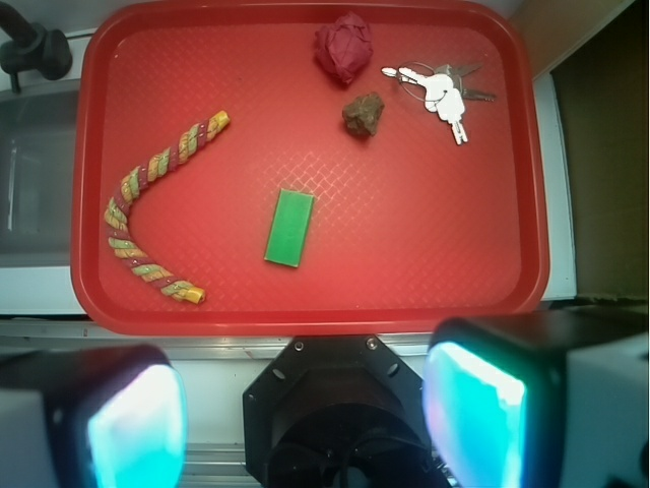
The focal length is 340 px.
Give the pixel coordinates of the whole tray.
(529,203)

Find the distance between the surface at (245,222) and the camera. Roughly is fine.
11 inches

How far away does the surface at (127,89) sit from the point where this was shot? Roughly is fine.
12 inches

